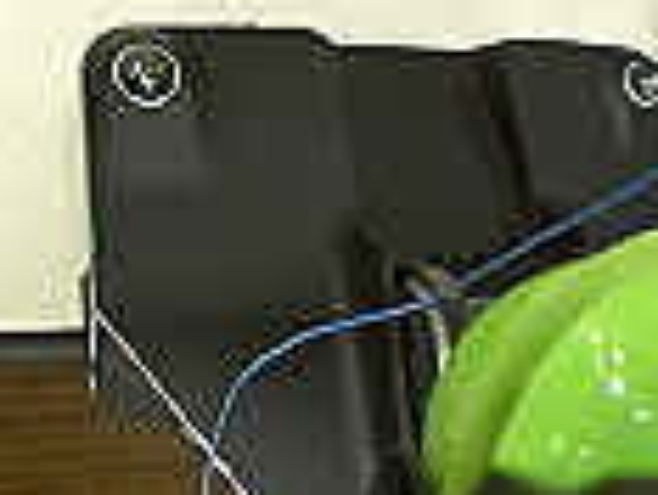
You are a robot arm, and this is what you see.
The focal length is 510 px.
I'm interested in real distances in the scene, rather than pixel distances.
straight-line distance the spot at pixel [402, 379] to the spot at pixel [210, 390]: 0.143 m.
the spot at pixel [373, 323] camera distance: 0.399 m.
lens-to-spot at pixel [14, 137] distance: 0.671 m.
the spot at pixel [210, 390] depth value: 0.383 m.
